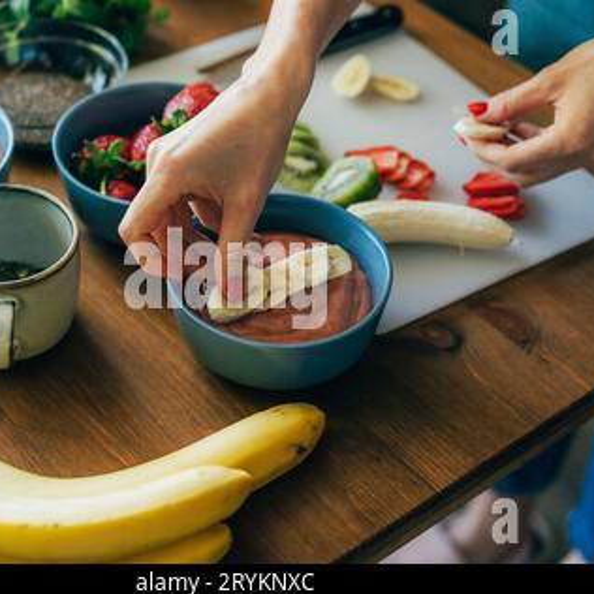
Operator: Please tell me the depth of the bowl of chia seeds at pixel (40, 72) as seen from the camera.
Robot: It's 1.124 m away.
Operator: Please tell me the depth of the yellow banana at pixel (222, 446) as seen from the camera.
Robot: It's 0.849 m away.
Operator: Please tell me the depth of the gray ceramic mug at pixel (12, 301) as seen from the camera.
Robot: It's 0.873 m away.
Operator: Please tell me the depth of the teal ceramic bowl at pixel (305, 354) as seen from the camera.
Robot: It's 0.868 m away.
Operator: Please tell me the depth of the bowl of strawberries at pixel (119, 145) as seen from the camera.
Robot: It's 0.969 m away.
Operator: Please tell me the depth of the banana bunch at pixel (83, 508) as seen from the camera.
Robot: It's 0.797 m away.
